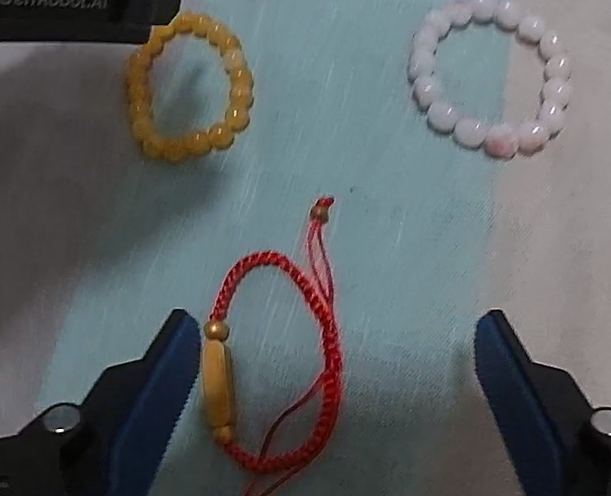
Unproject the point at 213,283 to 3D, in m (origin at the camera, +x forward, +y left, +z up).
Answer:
(0.177, 0.033, -0.013)

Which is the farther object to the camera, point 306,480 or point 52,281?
point 52,281

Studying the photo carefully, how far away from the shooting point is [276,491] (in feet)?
0.49

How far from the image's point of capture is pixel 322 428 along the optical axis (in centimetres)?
15.2

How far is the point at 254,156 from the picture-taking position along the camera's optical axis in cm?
19.2

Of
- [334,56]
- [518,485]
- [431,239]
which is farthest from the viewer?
[334,56]

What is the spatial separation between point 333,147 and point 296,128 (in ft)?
0.06

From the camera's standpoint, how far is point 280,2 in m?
0.22

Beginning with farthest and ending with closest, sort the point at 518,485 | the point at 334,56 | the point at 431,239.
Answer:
the point at 334,56, the point at 431,239, the point at 518,485

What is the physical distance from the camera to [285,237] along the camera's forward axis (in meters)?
0.18

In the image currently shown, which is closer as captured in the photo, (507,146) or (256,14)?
(507,146)

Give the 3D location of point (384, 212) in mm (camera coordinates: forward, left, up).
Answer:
(176, -28, 13)

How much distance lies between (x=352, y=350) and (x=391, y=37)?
13.1 cm

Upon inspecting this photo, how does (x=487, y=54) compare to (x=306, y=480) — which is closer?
(x=306, y=480)

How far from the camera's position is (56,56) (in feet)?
0.74

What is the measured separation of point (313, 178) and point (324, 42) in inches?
2.62

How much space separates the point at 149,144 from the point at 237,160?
0.130ft

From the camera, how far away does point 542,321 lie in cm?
15.3

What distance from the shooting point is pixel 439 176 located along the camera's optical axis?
0.582ft

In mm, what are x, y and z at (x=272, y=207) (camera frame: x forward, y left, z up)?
(184, 12, 15)

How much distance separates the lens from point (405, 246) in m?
0.17

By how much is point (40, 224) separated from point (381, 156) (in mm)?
144

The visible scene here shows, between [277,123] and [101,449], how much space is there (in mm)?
149
